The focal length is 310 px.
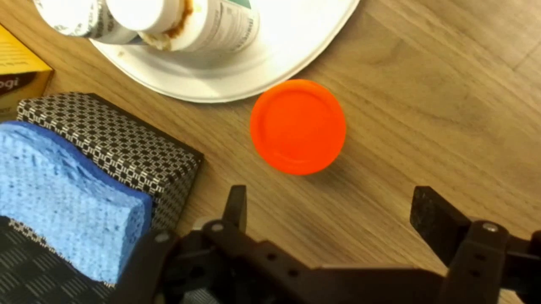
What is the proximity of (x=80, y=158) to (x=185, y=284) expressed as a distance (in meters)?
0.128

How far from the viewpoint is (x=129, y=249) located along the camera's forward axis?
18.9 cm

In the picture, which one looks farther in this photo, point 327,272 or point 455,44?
point 455,44

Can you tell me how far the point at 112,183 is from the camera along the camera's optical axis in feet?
0.634

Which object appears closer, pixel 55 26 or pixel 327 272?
pixel 327 272

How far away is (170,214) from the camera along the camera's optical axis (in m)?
0.227

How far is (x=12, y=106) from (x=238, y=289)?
0.853 ft

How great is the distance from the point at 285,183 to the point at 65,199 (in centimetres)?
14.5

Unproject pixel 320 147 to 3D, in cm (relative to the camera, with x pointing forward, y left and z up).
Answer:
(16.7, -2.6, 0.3)

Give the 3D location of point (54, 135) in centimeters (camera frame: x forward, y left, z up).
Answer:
(19.4, 13.6, 1.1)

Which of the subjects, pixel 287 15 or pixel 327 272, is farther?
pixel 287 15

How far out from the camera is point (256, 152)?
0.776ft

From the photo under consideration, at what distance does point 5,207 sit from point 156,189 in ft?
0.341

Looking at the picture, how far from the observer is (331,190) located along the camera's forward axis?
229mm

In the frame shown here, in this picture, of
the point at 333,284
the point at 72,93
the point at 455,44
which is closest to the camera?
the point at 333,284

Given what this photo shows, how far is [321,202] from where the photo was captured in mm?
235

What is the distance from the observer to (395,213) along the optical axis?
0.222 metres

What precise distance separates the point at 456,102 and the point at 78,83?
284 millimetres

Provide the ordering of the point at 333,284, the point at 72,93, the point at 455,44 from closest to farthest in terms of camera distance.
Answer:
the point at 333,284
the point at 455,44
the point at 72,93

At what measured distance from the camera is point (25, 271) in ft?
1.188

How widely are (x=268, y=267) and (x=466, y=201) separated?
0.176m

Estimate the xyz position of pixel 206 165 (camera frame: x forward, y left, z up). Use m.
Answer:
(0.252, 0.054, -0.010)

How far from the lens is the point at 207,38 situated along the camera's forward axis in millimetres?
149
